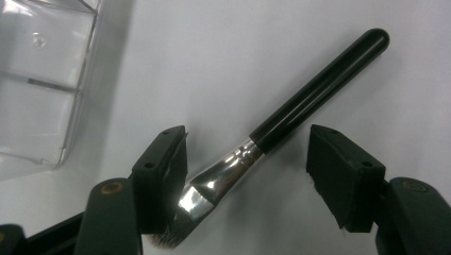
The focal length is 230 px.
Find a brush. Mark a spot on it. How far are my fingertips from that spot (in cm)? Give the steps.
Where the fingertips would meet: at (245, 142), depth ≈ 11.4 cm
Brush: at (207, 188), depth ≈ 10.6 cm
Forward = object depth - fingertip depth = 10.6 - 11.4 = -0.8 cm
Right of the fingertips ≈ -1.8 cm
Down from the fingertips ≈ 2.1 cm
Distance = √(forward² + right² + down²) = √((-0.8)² + (-1.8)² + 2.1²) = 2.9 cm
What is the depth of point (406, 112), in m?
0.109
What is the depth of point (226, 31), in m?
0.115
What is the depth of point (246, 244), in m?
0.114
